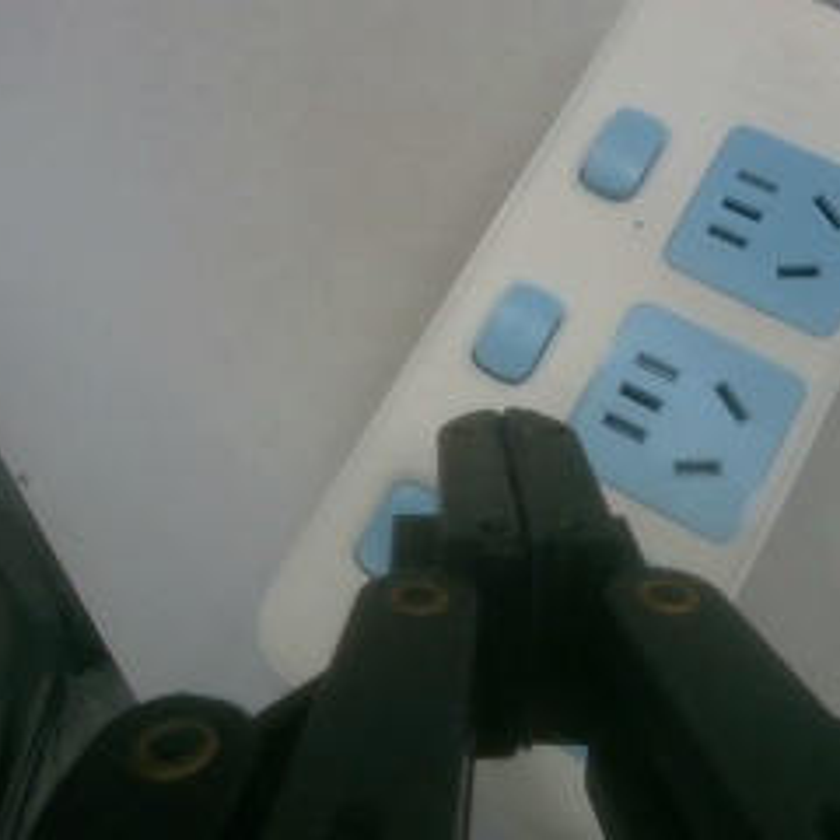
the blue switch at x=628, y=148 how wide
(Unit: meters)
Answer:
Roughly 0.012 meters.
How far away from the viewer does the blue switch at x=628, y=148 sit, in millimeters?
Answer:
Somewhere near 145 millimeters.
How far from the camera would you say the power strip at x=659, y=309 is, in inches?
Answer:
The power strip at x=659, y=309 sits about 5.5 inches away.
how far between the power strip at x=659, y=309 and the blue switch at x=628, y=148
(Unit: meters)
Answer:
Straight line: 0.032 meters.
